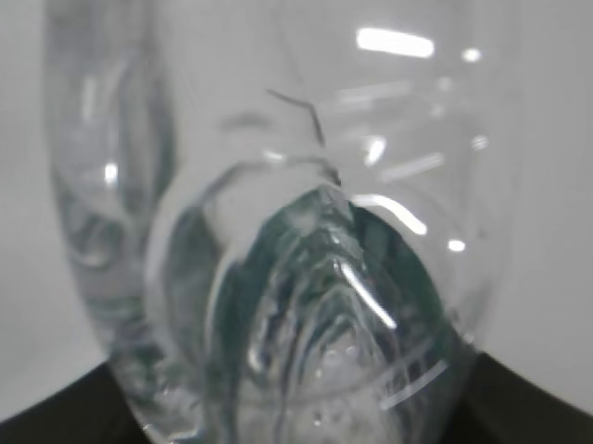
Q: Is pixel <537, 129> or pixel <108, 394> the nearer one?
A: Pixel <108, 394>
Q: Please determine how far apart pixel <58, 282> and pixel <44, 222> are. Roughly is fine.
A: About 31 mm
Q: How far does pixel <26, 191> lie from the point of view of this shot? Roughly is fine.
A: About 214 mm
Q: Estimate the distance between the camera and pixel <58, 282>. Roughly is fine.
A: About 226 mm
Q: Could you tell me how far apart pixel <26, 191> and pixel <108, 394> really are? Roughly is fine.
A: About 177 mm
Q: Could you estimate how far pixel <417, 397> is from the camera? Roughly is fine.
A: About 93 mm
